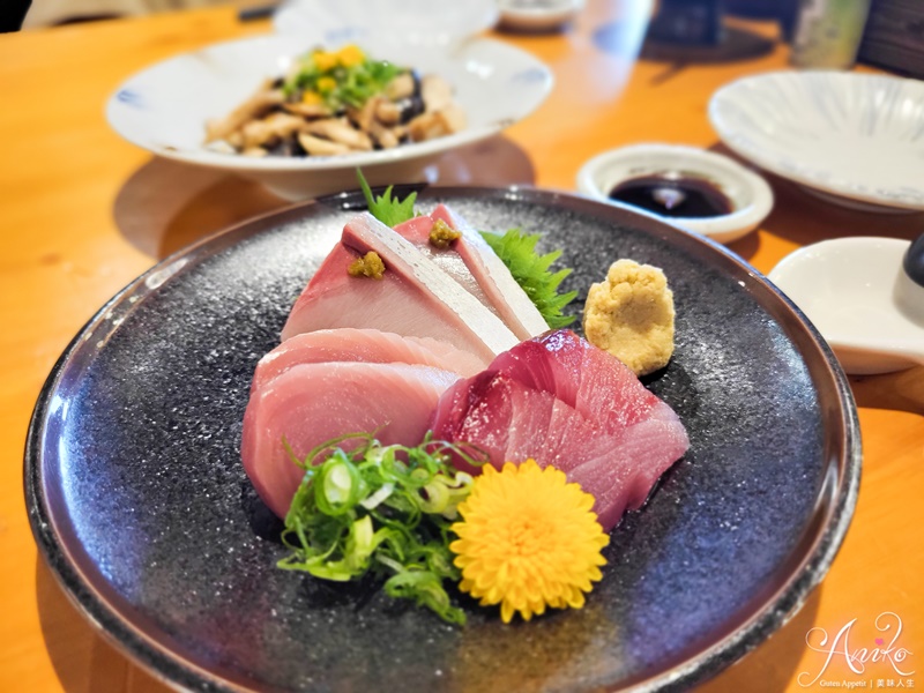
Question: Quick one: the shredded green onion or the shallow soy sauce dish at pixel 690,183, which is farther out from the camera?
Answer: The shallow soy sauce dish.

Question: Looking at the picture, what's the actual width of the shredded green onion?
Answer: Around 1.7 inches.

Question: What's your best estimate of how long the shallow soy sauce dish at pixel 690,183 is?
Answer: Around 3.3 inches.

